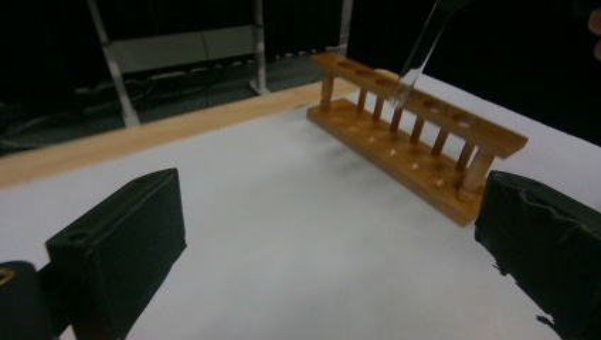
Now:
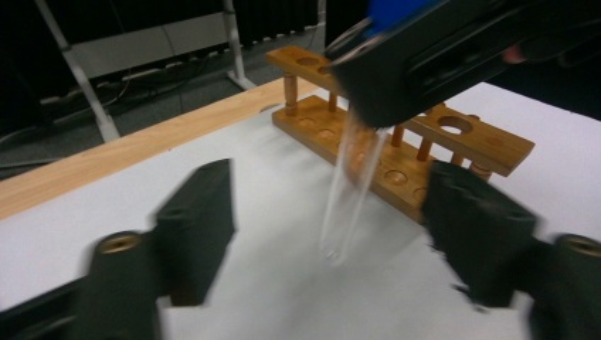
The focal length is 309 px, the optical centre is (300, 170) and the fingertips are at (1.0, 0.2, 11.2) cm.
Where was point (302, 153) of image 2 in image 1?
[332, 143]
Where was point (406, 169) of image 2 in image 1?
[421, 161]
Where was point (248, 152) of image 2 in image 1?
[284, 138]
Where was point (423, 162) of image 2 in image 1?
[436, 156]
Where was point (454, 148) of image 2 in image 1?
[466, 136]
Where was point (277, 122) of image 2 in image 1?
[311, 116]
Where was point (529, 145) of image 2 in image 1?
[523, 138]
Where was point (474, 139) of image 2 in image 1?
[481, 131]
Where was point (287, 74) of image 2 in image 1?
[326, 75]
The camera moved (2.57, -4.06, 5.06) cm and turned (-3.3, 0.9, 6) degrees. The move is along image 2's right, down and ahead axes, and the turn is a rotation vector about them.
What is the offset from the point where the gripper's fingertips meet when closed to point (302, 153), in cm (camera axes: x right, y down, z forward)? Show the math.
Match in image 1: (332, 143)
Lens distortion: small
With the camera's turn undone = (332, 143) rotated by (3.3, -0.9, -6) degrees = (323, 122)
Parallax in y = 122 − 153 = -31 px
Pixels from centre = 122 − 170 = -48 px
Depth = (focal length × move down − pixels from centre × move ahead) / parallax = (309 × (-4.06) − (-48) × 5.06) / (-31) = (-1254.54 − (-242.88)) / (-31) = -1011.66 / (-31) = 32.6 cm
Right of the camera = (x − centre x) × depth / focal length = (302 − 300) × 32.6 / 309 = 0.2 cm
Down from the camera = (y − centre y) × depth / focal length = (153 − 170) × 32.6 / 309 = -1.8 cm
From the fingertips = (right, down, depth) − fingertips = (0.2, -1.8, 32.6) − (1.0, 0.2, 11.2) = (-0.8, -2.0, 21.4) cm
Between the fingers? no
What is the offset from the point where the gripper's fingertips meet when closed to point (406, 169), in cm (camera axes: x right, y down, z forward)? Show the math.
Match in image 1: (421, 161)
Lens distortion: small
With the camera's turn undone = (421, 161) rotated by (3.3, -0.9, -6) degrees = (413, 131)
Parallax in y = 131 − 169 = -38 px
Pixels from centre = 131 − 170 = -39 px
Depth = (focal length × move down − pixels from centre × move ahead) / parallax = (309 × (-4.06) − (-39) × 5.06) / (-38) = (-1254.54 − (-197.34)) / (-38) = -1057.2 / (-38) = 27.8 cm
Right of the camera = (x − centre x) × depth / focal length = (406 − 300) × 27.8 / 309 = 9.5 cm
Down from the camera = (y − centre y) × depth / focal length = (169 − 170) × 27.8 / 309 = -0.1 cm
From the fingertips = (right, down, depth) − fingertips = (9.5, -0.1, 27.8) − (1.0, 0.2, 11.2) = (8.5, -0.3, 16.6) cm
Between the fingers? no
